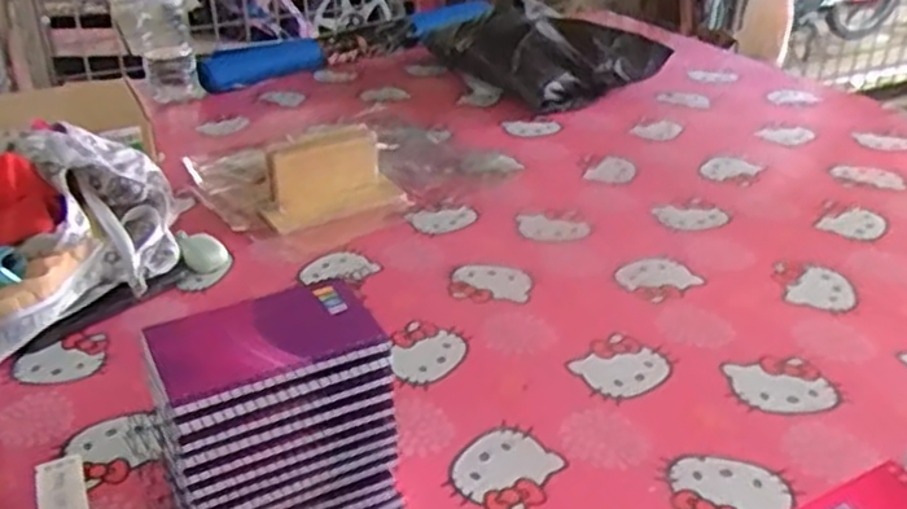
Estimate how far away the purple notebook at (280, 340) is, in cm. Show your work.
Edges: (153, 376), (372, 313)
Real size ≈ 13.7 cm
Size in the image = √((372 - 153)² + (376 - 313)²) = 228 px
Focal length ≈ 870 px
Distance = focal length · real size / size in the image = 870 · 13.7 / 228 = 52.3 cm
